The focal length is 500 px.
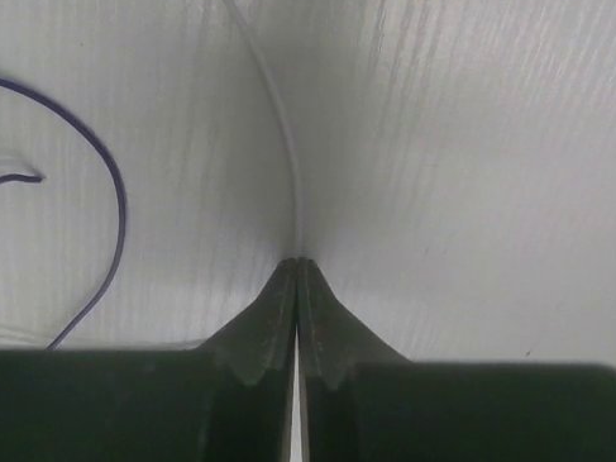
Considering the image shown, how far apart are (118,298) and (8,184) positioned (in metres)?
0.047

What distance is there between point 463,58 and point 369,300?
3.02 inches

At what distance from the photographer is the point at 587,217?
0.479 feet

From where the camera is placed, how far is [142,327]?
16.2cm

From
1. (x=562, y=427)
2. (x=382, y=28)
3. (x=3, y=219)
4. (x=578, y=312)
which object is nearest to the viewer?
(x=562, y=427)

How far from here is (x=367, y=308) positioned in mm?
160

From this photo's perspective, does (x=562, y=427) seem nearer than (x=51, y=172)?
Yes

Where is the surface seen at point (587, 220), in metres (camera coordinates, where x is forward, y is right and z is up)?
(0.147, 0.083, 0.003)

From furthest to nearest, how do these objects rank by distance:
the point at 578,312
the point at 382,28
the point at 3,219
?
the point at 578,312
the point at 3,219
the point at 382,28

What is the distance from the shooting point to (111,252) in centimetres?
14.8

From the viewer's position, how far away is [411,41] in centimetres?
12.1

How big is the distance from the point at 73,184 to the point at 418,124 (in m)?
0.096

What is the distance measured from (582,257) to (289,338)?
10.9 cm

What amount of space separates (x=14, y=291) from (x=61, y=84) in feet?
0.233

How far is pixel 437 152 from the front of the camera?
13.5 centimetres

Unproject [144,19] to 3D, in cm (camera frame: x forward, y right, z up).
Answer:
(11.6, -3.9, 5.1)

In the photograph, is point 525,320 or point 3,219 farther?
point 525,320

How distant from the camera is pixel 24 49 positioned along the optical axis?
11.9cm

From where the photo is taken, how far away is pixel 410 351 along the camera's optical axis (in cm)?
16.9

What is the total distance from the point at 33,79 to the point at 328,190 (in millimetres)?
82

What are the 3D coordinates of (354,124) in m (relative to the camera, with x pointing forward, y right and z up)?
(0.131, 0.012, 0.028)

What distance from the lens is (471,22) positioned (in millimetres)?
119

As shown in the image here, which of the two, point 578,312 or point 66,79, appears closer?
point 66,79
